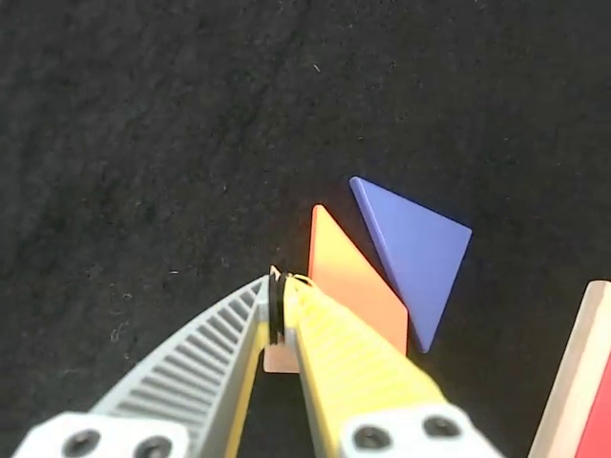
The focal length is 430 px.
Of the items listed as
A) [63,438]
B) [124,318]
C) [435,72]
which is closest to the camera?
[63,438]

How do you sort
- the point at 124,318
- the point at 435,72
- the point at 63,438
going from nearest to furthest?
the point at 63,438
the point at 124,318
the point at 435,72

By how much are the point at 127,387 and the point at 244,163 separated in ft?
0.295

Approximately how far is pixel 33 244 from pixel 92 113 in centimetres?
4.8

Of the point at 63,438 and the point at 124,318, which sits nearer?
the point at 63,438

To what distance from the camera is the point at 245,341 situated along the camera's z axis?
10.5cm

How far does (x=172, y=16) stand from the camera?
0.158 m

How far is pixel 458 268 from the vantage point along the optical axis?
163 mm

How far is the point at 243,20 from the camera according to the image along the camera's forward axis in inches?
6.38

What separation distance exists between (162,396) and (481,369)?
12.3 centimetres

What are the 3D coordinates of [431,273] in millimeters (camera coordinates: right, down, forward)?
(48, 18, 153)

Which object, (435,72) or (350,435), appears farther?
(435,72)

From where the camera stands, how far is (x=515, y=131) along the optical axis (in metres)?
0.173

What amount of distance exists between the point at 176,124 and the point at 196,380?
96mm

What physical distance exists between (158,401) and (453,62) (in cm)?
16.0

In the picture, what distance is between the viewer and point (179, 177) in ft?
0.499

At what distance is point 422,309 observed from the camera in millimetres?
151

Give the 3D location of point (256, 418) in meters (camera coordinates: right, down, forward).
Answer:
(-0.013, 0.066, 0.147)

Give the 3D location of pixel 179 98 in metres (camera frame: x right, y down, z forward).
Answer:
(-0.041, -0.044, 0.155)

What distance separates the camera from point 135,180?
0.150m

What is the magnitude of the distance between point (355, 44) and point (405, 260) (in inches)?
3.33

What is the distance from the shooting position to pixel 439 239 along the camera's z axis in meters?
0.155

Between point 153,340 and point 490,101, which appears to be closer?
point 153,340
